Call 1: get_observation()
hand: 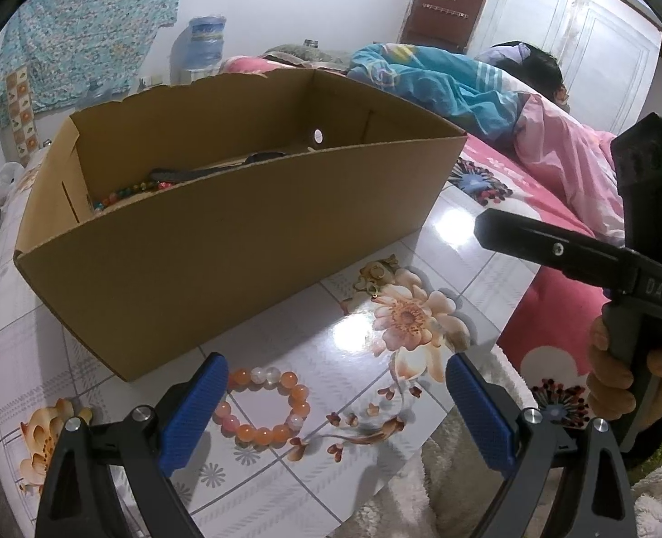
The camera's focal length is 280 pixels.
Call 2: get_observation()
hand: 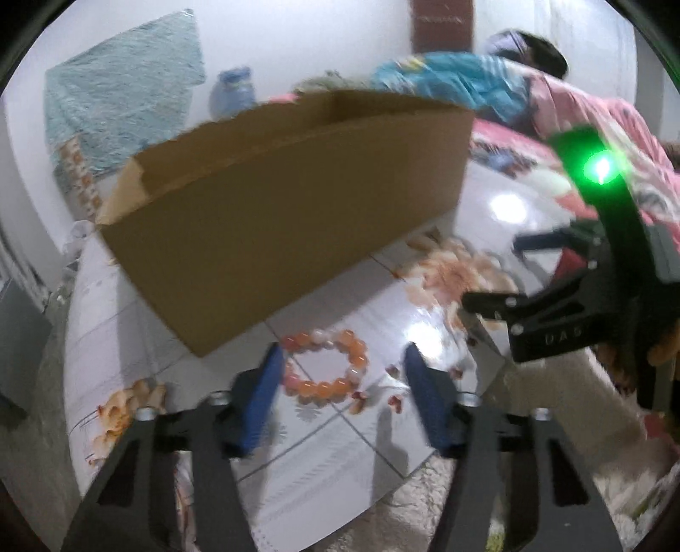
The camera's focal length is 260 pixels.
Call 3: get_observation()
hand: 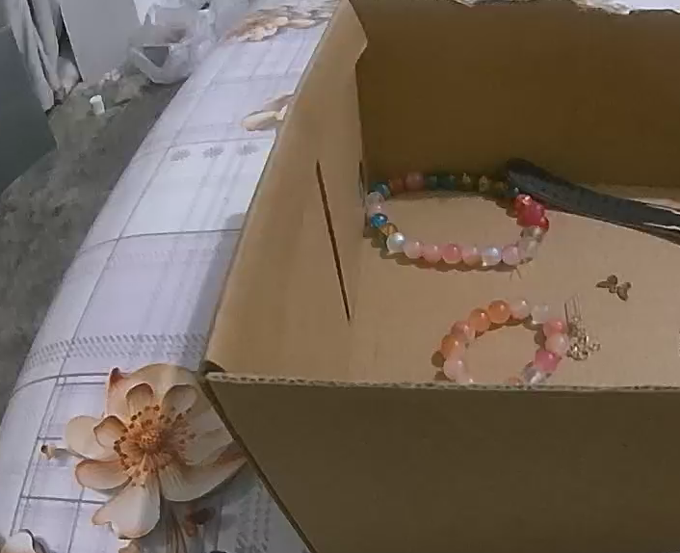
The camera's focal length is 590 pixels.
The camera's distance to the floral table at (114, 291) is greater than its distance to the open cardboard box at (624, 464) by 7.6 inches.
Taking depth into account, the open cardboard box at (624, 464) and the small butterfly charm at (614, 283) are 6.3 inches apart.
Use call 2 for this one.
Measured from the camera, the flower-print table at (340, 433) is 5.0 inches away.
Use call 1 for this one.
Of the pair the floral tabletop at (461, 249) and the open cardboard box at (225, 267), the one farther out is the floral tabletop.
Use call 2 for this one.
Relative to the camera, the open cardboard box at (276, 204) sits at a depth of 5.1 inches.
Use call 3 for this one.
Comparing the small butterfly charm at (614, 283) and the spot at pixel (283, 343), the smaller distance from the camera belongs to the spot at pixel (283, 343).
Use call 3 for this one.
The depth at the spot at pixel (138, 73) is 66.5 inches.
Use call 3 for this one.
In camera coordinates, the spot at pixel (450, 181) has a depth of 12.6 inches.
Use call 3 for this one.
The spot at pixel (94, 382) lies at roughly 10.5 inches from the camera.
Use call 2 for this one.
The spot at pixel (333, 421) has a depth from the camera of 5.2 inches.
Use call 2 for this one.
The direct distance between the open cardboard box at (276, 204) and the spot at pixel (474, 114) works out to 8.2 inches.
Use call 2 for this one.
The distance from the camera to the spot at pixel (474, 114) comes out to 7.3 inches.
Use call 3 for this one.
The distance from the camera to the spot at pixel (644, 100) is 10.7 inches.
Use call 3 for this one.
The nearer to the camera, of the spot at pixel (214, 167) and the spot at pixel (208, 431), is the spot at pixel (208, 431).
